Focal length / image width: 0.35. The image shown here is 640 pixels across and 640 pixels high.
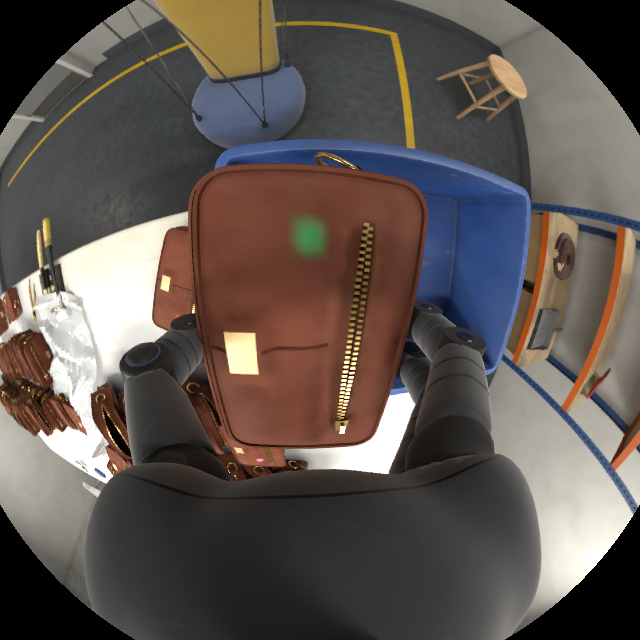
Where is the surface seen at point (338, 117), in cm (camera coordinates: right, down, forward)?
(9.4, -103.2, 80.0)

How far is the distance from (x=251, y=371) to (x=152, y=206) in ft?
4.458

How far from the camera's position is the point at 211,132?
646mm

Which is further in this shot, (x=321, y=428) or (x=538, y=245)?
(x=538, y=245)

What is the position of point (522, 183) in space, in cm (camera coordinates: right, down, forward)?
(148.4, -100.1, 91.8)

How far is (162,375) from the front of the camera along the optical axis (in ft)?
0.228

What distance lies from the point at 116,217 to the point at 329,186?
158.6 cm

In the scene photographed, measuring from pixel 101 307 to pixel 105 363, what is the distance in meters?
0.189

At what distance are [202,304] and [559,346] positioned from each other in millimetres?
1783

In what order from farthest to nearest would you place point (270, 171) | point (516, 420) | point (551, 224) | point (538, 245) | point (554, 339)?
point (516, 420) > point (554, 339) > point (538, 245) > point (551, 224) > point (270, 171)

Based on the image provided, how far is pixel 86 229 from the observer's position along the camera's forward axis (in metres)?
0.829

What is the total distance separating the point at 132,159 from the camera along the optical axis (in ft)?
2.394

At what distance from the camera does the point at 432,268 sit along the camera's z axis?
1.298 ft

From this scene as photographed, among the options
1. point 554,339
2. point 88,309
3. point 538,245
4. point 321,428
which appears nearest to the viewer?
point 321,428

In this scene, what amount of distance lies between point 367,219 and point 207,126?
3.557ft

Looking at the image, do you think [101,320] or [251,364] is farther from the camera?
[101,320]

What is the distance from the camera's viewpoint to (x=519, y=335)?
0.913 metres

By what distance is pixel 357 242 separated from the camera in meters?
0.101

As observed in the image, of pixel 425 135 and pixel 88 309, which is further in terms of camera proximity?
pixel 425 135

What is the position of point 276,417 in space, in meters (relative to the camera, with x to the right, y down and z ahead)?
(-0.029, 0.065, 0.138)

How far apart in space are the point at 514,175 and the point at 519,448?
2071 mm

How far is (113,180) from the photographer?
29.60 inches

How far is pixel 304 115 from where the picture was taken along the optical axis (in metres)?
0.786
